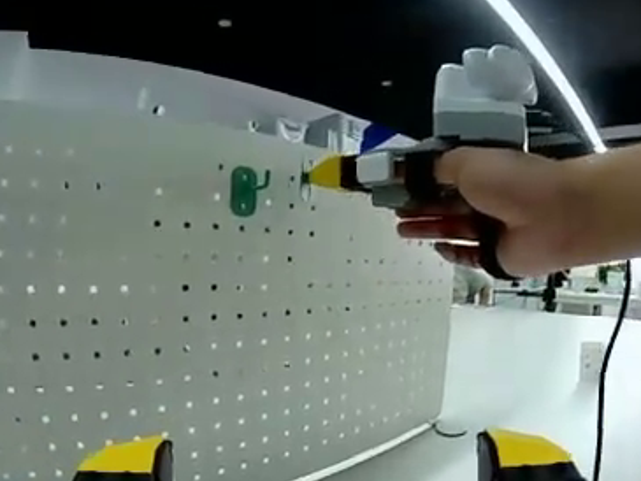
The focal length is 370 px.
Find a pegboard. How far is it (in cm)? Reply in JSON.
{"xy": [64, 294], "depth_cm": 22.8}
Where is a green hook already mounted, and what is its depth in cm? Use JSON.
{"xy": [243, 179], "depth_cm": 31.7}
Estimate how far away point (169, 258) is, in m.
0.281
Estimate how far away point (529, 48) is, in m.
2.039
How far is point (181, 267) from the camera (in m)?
0.288
